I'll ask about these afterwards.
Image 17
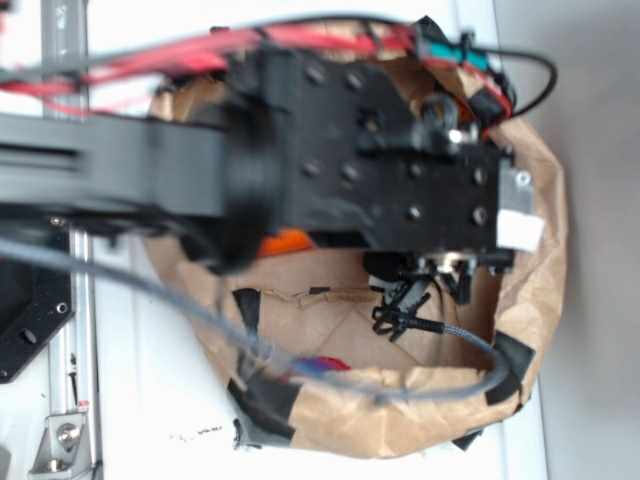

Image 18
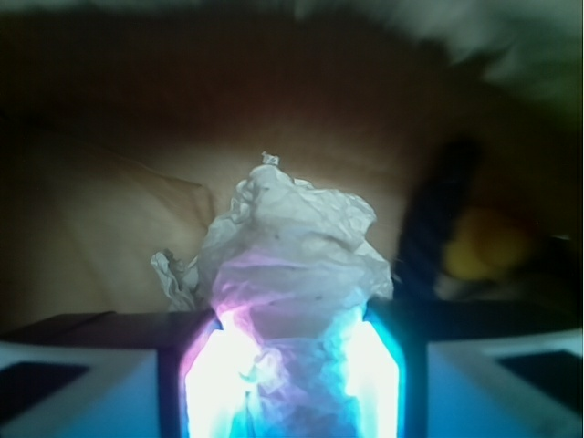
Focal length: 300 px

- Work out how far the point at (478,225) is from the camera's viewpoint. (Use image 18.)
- approx. 14.0 cm
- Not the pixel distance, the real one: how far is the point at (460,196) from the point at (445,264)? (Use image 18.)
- approx. 3.3 cm
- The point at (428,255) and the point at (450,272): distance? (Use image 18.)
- approx. 1.3 cm
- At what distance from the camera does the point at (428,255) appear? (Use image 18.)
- approx. 14.6 cm
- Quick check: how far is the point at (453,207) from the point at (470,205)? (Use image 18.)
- approx. 0.9 cm
